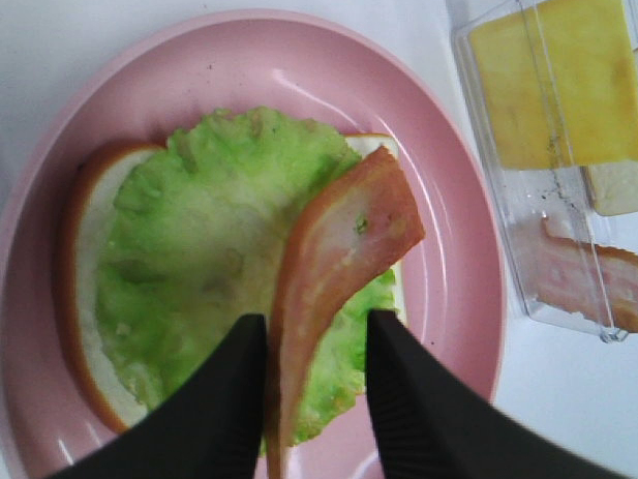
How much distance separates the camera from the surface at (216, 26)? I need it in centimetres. roughly 16.1 cm
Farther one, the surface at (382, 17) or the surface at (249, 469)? the surface at (382, 17)
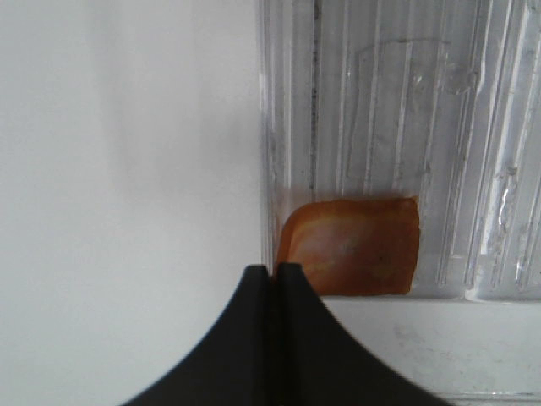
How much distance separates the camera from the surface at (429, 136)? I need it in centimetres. roughly 15.7 cm
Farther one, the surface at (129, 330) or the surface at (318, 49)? the surface at (129, 330)
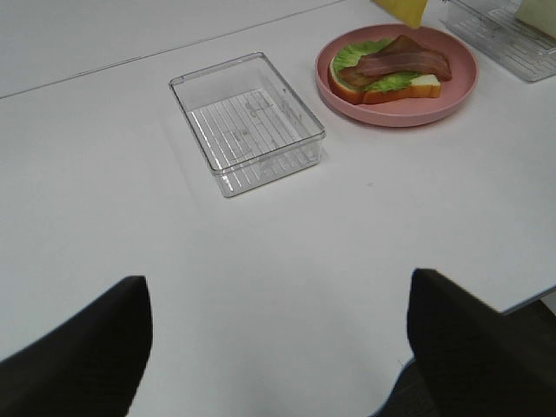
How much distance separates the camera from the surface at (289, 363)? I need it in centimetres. roughly 35.3 cm
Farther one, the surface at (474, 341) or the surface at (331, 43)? the surface at (331, 43)
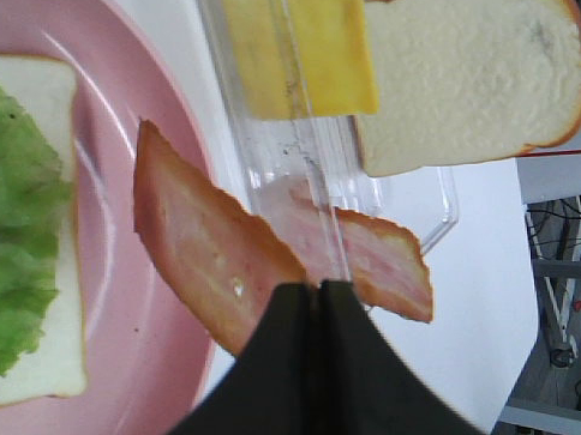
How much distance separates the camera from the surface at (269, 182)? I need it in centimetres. roughly 29.1 cm
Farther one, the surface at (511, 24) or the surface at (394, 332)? the surface at (394, 332)
